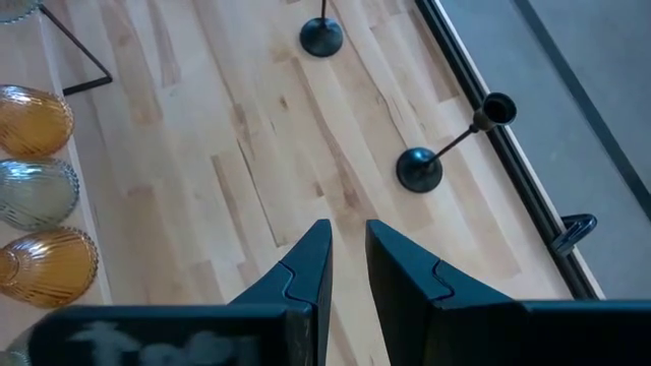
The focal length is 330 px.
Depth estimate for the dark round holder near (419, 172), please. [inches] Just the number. 18.6
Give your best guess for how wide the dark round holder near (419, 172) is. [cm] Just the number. 6.7
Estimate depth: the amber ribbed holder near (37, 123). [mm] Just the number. 298
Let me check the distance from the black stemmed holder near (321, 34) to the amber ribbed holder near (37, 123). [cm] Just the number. 38.1
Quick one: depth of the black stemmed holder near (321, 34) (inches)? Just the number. 20.3
